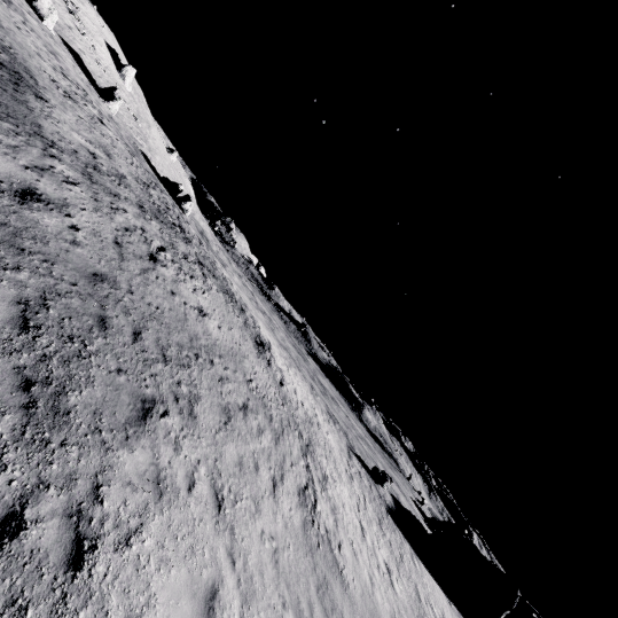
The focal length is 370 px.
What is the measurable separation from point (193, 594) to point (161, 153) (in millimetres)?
75384

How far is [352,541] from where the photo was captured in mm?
17498

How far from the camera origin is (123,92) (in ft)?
187

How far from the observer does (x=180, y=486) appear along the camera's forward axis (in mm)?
8027

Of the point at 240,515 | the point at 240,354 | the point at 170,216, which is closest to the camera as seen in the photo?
the point at 240,515

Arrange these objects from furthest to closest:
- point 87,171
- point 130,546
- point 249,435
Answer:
point 87,171 > point 249,435 > point 130,546

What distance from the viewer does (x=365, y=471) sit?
3365 centimetres

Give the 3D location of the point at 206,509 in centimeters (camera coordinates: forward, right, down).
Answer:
(844, -238, 465)

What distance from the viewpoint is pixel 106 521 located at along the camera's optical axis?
19.4 feet

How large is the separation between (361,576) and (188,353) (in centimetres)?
1265

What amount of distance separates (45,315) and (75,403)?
2.05 meters

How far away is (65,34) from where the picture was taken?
4229 cm

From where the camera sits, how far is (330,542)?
14.8 metres

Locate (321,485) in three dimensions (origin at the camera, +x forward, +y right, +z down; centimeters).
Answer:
(1805, 58, 874)

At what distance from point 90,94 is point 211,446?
116ft

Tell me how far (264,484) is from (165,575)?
5.91 meters

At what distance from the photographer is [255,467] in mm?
12117

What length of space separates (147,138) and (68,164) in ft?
183

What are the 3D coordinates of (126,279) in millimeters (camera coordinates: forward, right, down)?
(11638, -5805, -934)

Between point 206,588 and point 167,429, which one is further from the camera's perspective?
point 167,429

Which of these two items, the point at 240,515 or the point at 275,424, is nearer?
the point at 240,515

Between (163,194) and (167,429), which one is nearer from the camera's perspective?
(167,429)

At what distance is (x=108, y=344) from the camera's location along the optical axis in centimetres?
872
